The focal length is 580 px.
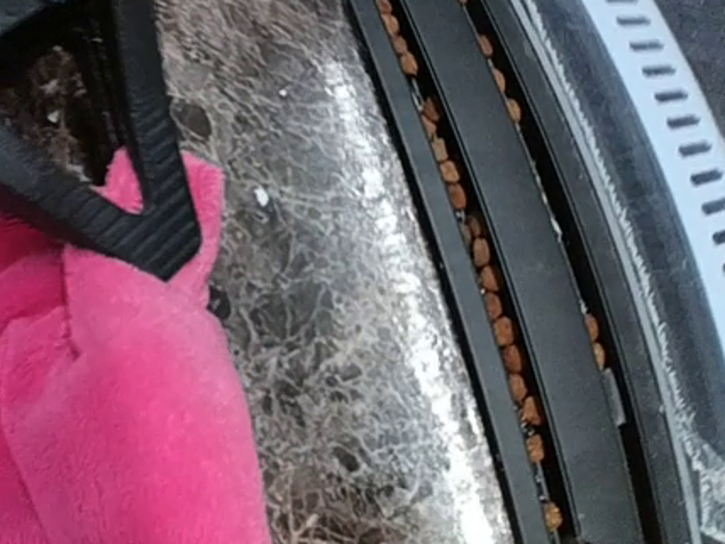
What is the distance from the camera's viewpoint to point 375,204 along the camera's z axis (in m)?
0.16

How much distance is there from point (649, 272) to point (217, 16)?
159 millimetres

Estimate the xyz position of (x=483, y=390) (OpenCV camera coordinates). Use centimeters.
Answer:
(3.4, 3.3, 15.6)

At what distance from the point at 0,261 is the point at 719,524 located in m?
0.23

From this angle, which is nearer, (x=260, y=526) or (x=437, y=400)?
(x=260, y=526)

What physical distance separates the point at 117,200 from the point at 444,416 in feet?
0.33

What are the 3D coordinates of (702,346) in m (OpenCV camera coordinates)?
(0.111, 0.024, 0.166)

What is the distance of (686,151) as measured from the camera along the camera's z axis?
7.20 inches

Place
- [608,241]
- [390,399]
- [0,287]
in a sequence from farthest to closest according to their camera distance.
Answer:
1. [608,241]
2. [390,399]
3. [0,287]

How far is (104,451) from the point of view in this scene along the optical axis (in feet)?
0.32

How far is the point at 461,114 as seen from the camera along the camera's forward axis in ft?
0.57

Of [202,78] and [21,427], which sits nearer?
[21,427]

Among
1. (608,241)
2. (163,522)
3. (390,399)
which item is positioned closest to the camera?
(163,522)

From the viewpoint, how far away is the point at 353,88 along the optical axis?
17.2 cm

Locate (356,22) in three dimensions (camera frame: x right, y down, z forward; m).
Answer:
(-0.001, -0.081, 0.178)

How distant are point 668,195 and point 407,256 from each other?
94 millimetres

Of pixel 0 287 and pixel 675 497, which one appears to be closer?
pixel 0 287

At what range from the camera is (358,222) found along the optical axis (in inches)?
6.37

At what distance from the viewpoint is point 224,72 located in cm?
16.7

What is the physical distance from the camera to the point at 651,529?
6.10 inches

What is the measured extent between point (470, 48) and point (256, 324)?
11.3cm

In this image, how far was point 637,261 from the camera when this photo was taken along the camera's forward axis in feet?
0.55

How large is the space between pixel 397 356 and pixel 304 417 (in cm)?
3.0
